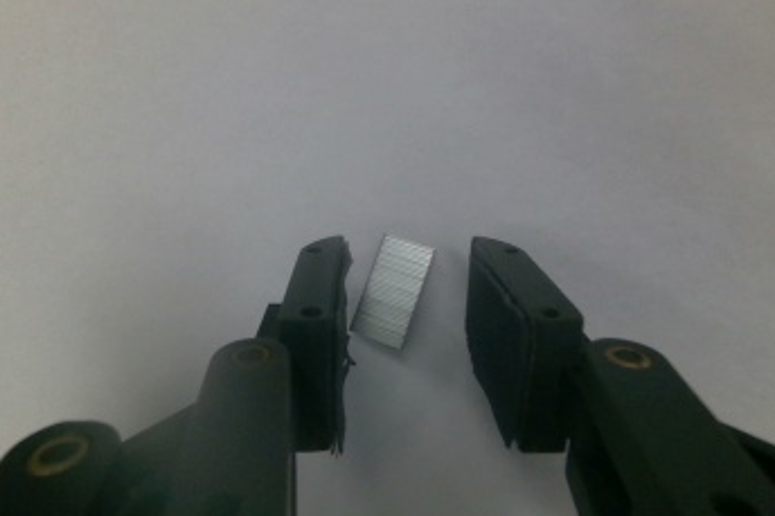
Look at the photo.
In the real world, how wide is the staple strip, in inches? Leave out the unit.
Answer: 0.5
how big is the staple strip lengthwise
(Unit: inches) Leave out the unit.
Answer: 0.9
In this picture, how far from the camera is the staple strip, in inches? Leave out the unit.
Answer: 4.4
